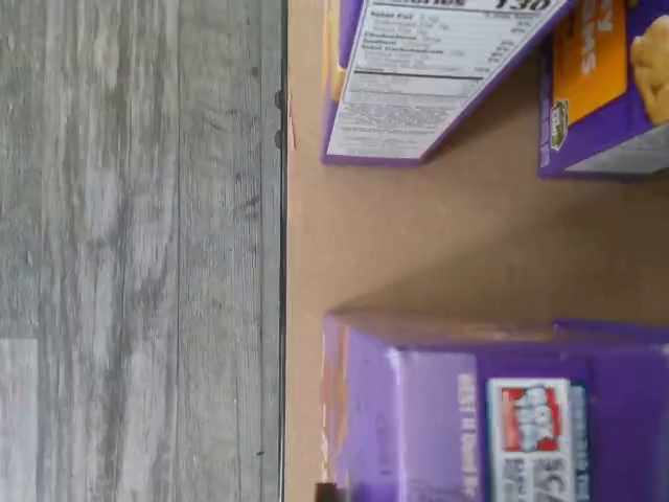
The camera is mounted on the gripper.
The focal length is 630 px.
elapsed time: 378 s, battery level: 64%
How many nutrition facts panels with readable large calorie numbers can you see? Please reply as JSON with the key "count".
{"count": 1}
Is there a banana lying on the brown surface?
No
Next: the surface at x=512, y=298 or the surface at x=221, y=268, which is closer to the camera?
the surface at x=512, y=298
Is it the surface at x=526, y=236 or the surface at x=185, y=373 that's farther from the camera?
the surface at x=185, y=373
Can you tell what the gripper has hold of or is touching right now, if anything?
Nothing that can be clearly seen
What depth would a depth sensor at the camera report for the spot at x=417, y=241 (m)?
0.304 m
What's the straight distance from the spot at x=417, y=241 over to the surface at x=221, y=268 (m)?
0.124 m
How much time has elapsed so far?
The elapsed time is 378 seconds.
